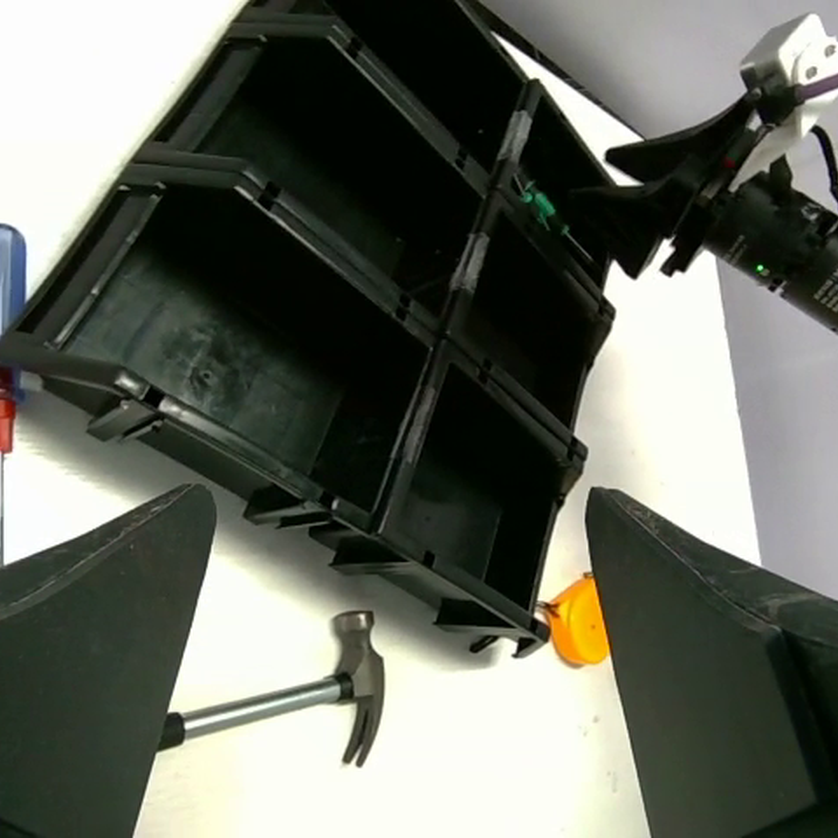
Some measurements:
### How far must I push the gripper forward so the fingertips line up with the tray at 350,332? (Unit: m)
0.200

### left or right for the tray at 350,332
left

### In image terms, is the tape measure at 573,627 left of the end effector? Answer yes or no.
No.

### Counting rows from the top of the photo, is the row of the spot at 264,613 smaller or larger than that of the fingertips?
Larger.

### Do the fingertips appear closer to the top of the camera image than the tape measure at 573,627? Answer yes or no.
Yes.

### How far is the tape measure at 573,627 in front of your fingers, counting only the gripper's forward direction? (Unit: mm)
122

